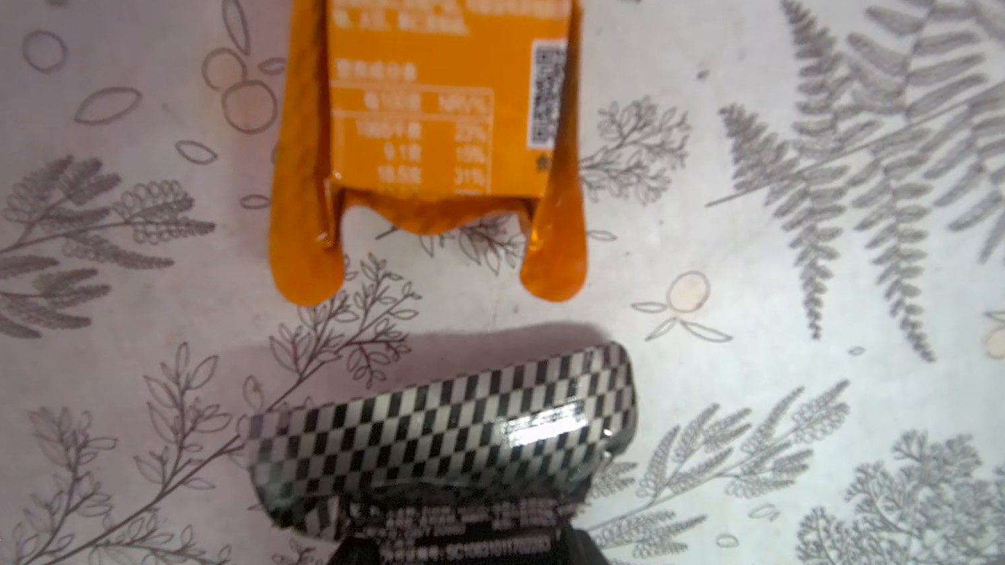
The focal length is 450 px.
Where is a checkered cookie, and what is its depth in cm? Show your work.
Pixel: (513, 432)
Edges: (257, 488), (635, 411)
Span in the image = √((635 − 257)² + (488 − 411)²) = 386 px
Real span ≈ 7.0 cm
Distance = focal length × real span ÷ span in the image = 450 × 7.0 ÷ 386 = 8.2 cm
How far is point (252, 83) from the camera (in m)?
0.073
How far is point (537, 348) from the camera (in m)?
0.087
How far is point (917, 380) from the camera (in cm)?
9.5
